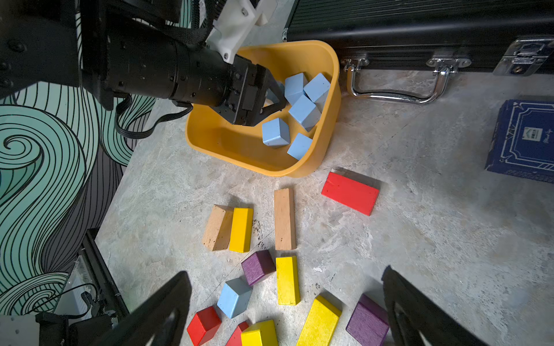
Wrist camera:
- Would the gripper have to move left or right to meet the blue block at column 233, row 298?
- Left.
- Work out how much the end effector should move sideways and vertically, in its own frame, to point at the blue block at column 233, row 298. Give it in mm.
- 62 mm to the left, then 160 mm down.
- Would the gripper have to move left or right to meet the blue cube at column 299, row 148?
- Right.
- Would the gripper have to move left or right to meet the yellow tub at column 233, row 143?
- Left.
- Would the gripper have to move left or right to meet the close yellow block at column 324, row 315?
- Right.
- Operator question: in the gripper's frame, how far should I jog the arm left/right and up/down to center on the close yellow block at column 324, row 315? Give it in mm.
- 45 mm to the right, then 137 mm down.
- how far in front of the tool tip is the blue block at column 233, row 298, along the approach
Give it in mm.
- About 92 mm.
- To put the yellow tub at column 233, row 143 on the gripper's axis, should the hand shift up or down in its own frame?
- Down.
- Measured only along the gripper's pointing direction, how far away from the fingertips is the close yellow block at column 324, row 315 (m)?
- About 0.061 m.
